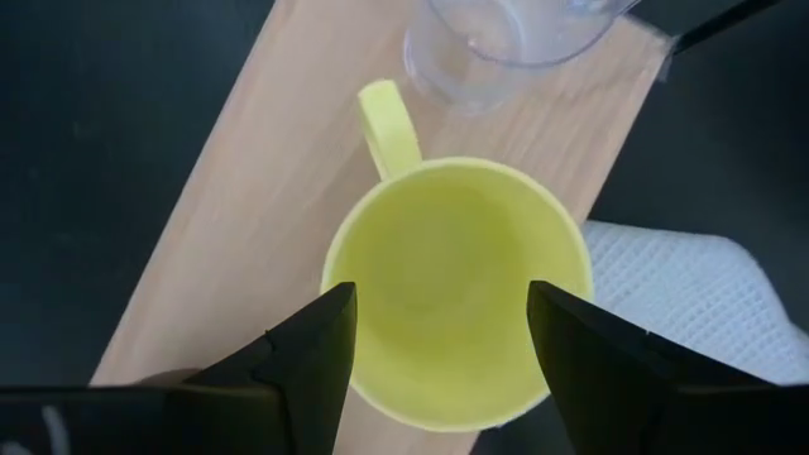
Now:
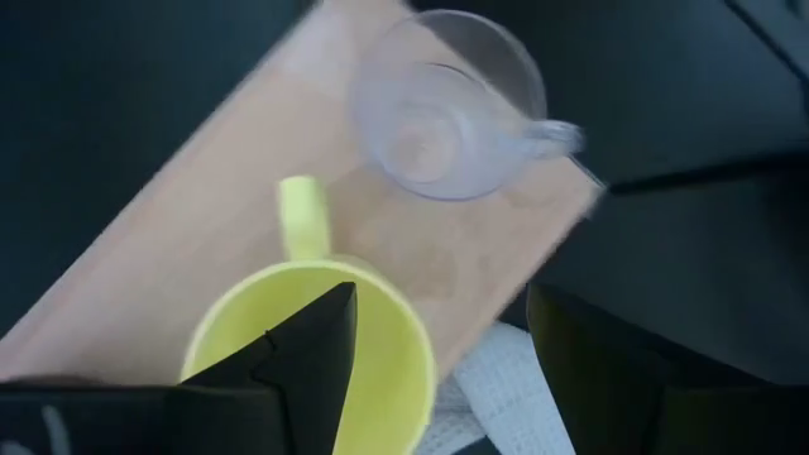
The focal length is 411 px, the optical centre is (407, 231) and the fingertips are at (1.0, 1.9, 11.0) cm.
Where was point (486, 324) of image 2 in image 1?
[581, 219]
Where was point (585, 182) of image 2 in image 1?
[652, 42]
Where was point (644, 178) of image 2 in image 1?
[717, 16]
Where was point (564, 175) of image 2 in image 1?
[628, 39]
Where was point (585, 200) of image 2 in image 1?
[656, 61]
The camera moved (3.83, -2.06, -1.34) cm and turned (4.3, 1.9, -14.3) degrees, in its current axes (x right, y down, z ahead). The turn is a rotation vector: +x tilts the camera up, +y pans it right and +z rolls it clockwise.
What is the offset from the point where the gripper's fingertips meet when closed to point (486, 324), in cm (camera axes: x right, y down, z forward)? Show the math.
Same point in image 1: (581, 219)
Lens distortion: small
Without the rotation = (581, 219) rotated by (-4.3, -1.9, 14.3) degrees = (560, 291)
Disparity in x = 560 - 486 = 74 px
Pixels from centre = 560 - 407 = 153 px
Depth = (focal length × move right - pixels from centre × move ahead) / disparity = (411 × 3.83 - 153 × (-1.34)) / 74 = (1574.13 - (-205.02)) / 74 = 1779.15 / 74 = 24.0 cm
Right of the camera = (x - centre x) × depth / focal length = (486 - 407) × 24.0 / 411 = 4.6 cm
Down from the camera = (y - centre y) × depth / focal length = (324 - 231) × 24.0 / 411 = 5.4 cm
From the fingertips = (right, down, depth) - fingertips = (4.6, 5.4, 24.0) - (1.0, 1.9, 11.0) = (3.6, 3.5, 13.0) cm
Between the fingers? no
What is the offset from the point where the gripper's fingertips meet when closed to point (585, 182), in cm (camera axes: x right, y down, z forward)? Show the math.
Same point in image 1: (652, 42)
Lens distortion: small
Without the rotation = (652, 42) rotated by (-4.3, -1.9, 14.3) degrees = (662, 142)
Disparity in x = 662 - 585 = 77 px
Pixels from centre = 662 - 407 = 255 px
Depth = (focal length × move right - pixels from centre × move ahead) / disparity = (411 × 3.83 - 255 × (-1.34)) / 77 = (1574.13 - (-341.7)) / 77 = 1915.83 / 77 = 24.9 cm
Right of the camera = (x - centre x) × depth / focal length = (585 - 407) × 24.9 / 411 = 10.8 cm
Down from the camera = (y - centre y) × depth / focal length = (182 - 231) × 24.9 / 411 = -3.0 cm
From the fingertips = (right, down, depth) - fingertips = (10.8, -3.0, 24.9) - (1.0, 1.9, 11.0) = (9.8, -4.9, 13.9) cm
Between the fingers? no
